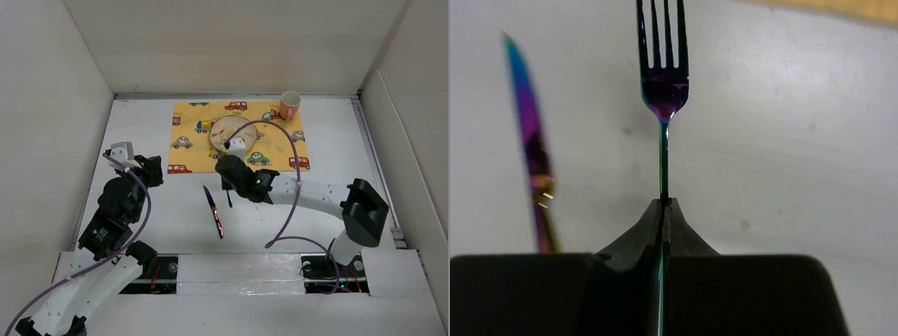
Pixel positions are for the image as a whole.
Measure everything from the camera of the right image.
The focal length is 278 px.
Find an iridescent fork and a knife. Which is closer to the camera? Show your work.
Iridescent fork: pixel (664, 84), depth ≈ 13.8 cm
Knife: pixel (530, 139), depth ≈ 20.3 cm
Depths: 13.8 < 20.3
Answer: iridescent fork
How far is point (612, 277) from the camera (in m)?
0.042
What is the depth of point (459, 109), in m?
0.204
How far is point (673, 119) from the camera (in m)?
0.194
